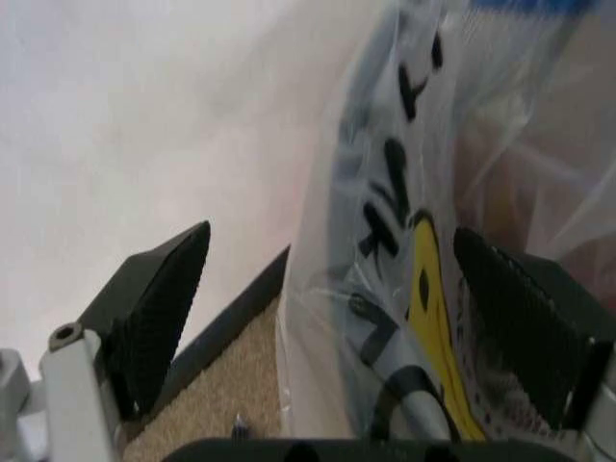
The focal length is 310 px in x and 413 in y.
Estimate how far from the lens the surface at (518, 353) is.
[A] 93 millimetres [B] 169 millimetres

[A]

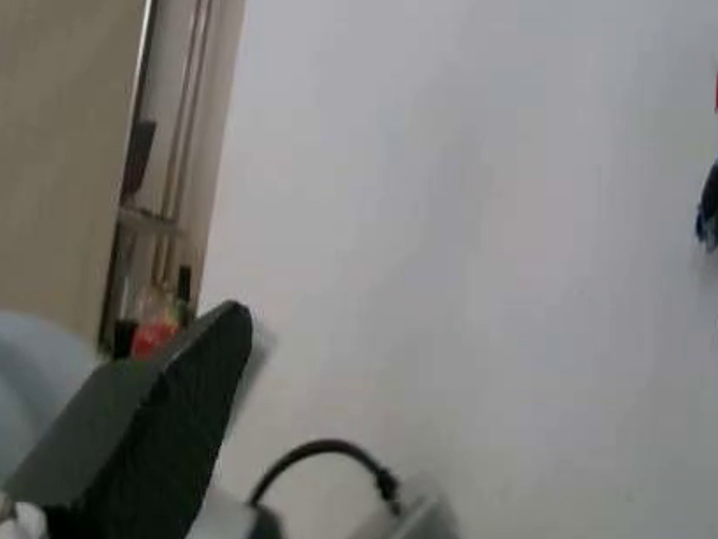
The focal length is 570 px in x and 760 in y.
Estimate how far from the lens the surface at (623, 398) is.
[A] 465 millimetres [B] 245 millimetres [C] 129 millimetres

[A]

